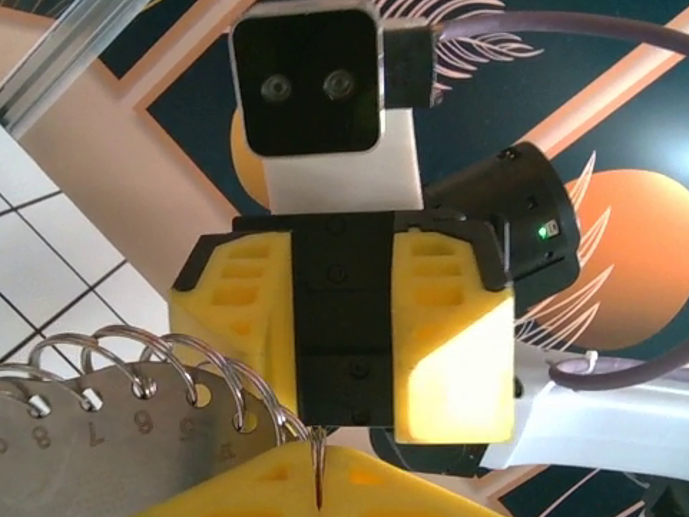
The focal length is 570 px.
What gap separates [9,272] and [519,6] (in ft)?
1.870

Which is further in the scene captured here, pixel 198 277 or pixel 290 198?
pixel 290 198

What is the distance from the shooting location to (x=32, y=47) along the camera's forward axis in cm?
59.1

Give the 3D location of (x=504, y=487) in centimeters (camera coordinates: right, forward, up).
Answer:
(22.4, 80.2, -32.2)

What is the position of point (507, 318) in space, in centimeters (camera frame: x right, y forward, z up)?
(3.4, 12.2, -1.3)

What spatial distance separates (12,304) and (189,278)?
0.364 meters

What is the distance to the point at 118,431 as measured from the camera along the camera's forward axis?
10.8 cm

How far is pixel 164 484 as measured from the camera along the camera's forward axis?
0.347 ft

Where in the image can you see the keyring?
(320,477)

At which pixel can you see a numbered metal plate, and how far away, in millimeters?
(25,476), 106 millimeters

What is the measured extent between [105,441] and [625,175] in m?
0.694

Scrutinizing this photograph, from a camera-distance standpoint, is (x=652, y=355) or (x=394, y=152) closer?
(x=394, y=152)

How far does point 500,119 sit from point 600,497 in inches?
21.46

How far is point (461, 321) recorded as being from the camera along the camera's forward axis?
0.378 ft

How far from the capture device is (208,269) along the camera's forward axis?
13.9cm

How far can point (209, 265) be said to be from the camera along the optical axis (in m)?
0.142

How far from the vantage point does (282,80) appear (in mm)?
166

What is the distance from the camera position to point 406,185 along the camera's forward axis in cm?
18.7

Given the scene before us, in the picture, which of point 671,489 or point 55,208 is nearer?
point 671,489
